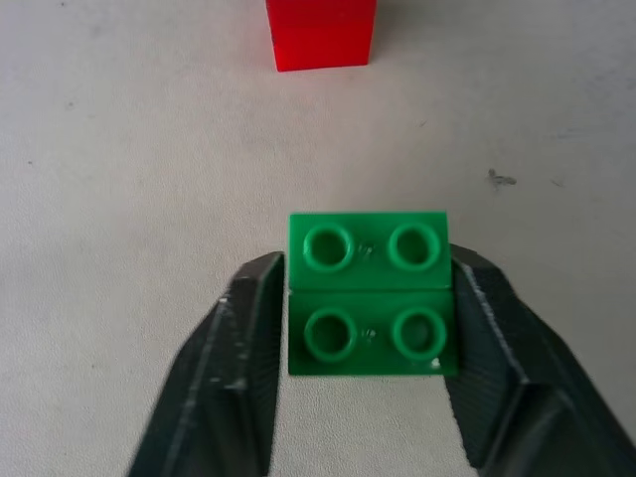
Operator: Nearer to camera: pixel <312, 314>, or pixel <266, 205>?
Robot: Pixel <312, 314>.
Operator: Distance of pixel <146, 137> from the lens in centimeters? No need to be exact.
Robot: Approx. 12 cm.
Operator: Is pixel <470, 272> nearer the camera than pixel <505, 156>, or is it the reverse?
Robot: Pixel <470, 272>.
